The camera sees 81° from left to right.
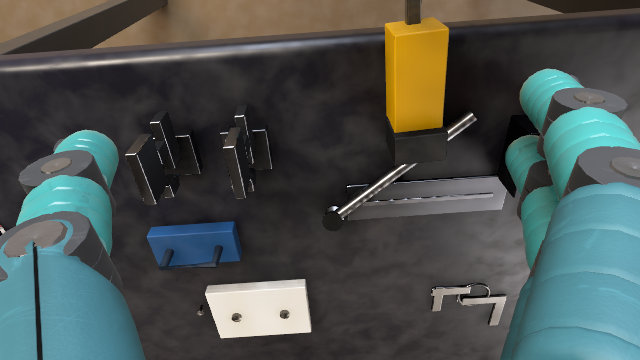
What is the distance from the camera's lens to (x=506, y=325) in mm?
701

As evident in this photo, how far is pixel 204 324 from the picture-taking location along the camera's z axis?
670 millimetres

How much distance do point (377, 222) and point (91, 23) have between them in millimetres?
646

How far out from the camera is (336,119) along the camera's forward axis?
1.497ft

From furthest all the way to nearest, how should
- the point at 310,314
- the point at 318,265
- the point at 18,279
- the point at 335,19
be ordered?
1. the point at 335,19
2. the point at 310,314
3. the point at 318,265
4. the point at 18,279

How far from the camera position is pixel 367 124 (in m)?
0.461

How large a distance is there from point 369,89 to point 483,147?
0.172 m

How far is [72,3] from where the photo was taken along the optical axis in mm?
1097

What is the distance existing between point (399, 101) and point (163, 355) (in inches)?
25.62

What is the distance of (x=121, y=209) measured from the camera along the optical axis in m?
0.522

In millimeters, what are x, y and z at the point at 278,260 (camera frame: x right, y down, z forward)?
(-64, 125, 587)

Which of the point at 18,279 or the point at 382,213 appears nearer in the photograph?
the point at 18,279

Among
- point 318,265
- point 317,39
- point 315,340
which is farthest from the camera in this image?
point 315,340

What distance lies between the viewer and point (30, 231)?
0.079m

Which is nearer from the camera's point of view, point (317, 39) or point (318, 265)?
point (317, 39)

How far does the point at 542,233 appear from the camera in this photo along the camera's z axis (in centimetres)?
9.3

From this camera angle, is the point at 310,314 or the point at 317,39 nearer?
the point at 317,39

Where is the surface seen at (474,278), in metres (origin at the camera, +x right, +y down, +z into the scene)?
(0.255, 0.163, 0.625)

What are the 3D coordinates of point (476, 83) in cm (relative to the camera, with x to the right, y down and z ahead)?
(18.0, -11.1, 43.6)

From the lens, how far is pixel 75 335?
0.193 feet

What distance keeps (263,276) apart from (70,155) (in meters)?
0.523

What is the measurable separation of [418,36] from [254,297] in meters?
0.454

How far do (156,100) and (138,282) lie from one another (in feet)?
1.058
